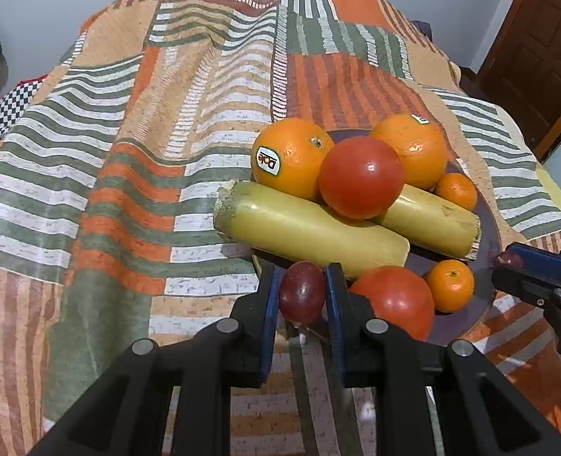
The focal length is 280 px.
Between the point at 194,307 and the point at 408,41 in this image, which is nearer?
the point at 194,307

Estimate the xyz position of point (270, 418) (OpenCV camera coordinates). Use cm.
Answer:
(-0.8, 10.2, 12.6)

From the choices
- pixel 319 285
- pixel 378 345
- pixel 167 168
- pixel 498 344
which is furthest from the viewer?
pixel 167 168

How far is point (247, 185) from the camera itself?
0.497ft

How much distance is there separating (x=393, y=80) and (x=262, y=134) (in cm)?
25.9

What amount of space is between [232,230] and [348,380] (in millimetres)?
99

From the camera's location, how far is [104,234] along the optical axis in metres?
0.15

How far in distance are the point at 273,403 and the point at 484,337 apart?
0.15 metres

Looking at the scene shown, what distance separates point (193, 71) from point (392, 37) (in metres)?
0.32

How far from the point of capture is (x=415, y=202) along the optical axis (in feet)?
0.54

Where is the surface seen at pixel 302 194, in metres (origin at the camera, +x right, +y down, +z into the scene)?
(0.013, -0.020, 0.165)

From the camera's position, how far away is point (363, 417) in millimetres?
126

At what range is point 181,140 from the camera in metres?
0.23

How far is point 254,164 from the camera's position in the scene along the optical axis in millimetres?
169

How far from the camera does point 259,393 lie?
0.14 meters

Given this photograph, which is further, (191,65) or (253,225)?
(191,65)

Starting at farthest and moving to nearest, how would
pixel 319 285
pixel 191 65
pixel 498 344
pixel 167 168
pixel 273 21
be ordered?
pixel 273 21
pixel 191 65
pixel 167 168
pixel 498 344
pixel 319 285

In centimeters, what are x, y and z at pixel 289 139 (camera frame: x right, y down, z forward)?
(0.5, -5.3, 16.2)

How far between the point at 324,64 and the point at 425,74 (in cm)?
20.5

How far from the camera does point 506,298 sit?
0.16 metres

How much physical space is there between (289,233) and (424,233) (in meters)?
0.09

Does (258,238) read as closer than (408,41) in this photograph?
Yes

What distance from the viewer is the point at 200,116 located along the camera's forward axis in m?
0.25
